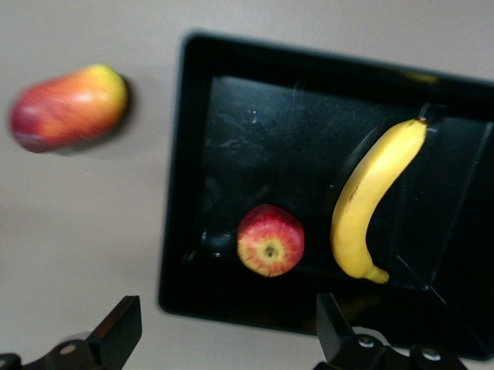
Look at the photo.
- How broad is the apple in cm? Just the number.
= 7.1
- What's the depth to the banana in cm? Just the number.
= 30.5
- What's the 3D distance the apple seen at (x=268, y=240) to the banana seen at (x=369, y=200) in cm? Just the number.
= 11.1
- What's the range from the camera to the apple in cm? Just the number.
= 29.2
